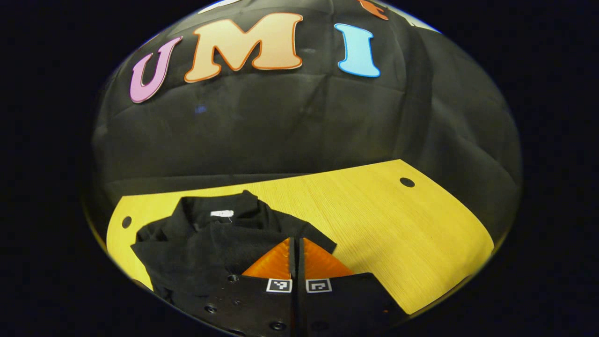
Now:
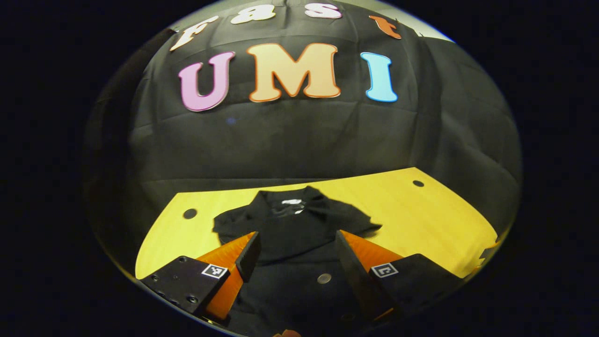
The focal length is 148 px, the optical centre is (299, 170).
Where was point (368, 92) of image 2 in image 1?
[340, 64]
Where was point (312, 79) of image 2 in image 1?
[264, 49]
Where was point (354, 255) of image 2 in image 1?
on the gripper
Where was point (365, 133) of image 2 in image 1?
[336, 115]
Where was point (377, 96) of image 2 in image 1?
[353, 69]
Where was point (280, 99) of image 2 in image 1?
[220, 75]
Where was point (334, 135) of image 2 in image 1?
[292, 118]
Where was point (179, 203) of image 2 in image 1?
[122, 208]
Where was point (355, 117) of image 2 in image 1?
[322, 94]
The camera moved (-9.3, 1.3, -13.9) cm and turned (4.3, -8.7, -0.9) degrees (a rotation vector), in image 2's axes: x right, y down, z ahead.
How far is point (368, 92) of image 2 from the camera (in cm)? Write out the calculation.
Same point in image 1: (340, 64)
Lens distortion: too large to triangulate
Estimated depth: about 47.1 cm
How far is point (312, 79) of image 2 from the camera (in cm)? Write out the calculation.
Same point in image 1: (264, 49)
Lens distortion: too large to triangulate
Estimated depth: about 44.3 cm
